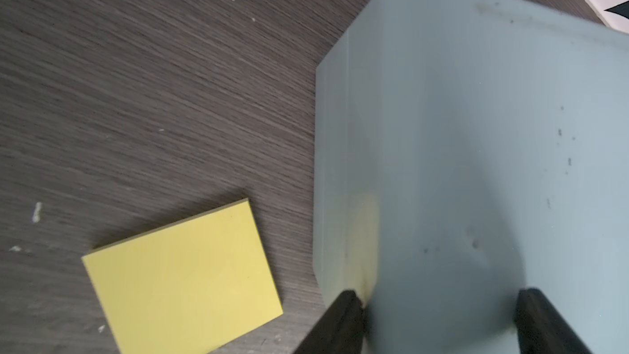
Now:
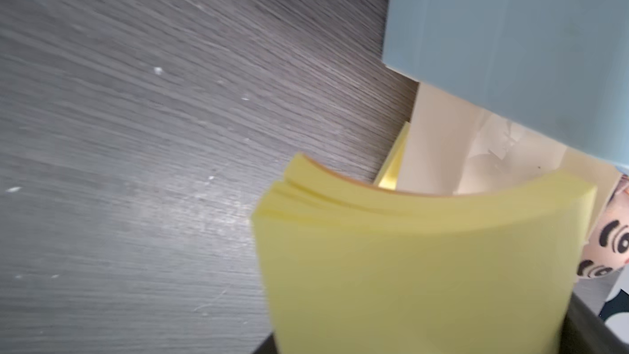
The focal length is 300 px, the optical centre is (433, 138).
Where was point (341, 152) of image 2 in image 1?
out of view
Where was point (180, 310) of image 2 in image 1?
out of view
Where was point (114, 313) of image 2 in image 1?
out of view
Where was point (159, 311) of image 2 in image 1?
out of view
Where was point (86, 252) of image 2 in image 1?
out of view
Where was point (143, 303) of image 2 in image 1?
out of view
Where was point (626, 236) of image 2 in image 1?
out of view
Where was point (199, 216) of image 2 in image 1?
out of view
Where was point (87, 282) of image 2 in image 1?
out of view
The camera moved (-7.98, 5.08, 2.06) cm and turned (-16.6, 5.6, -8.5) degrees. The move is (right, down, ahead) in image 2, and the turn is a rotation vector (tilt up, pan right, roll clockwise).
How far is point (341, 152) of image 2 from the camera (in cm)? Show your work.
Same point in image 1: out of view, so can't triangulate
Estimated depth ≈ 20.7 cm
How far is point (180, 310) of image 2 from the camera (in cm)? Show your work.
Same point in image 1: out of view, so can't triangulate
Estimated depth ≈ 18.1 cm
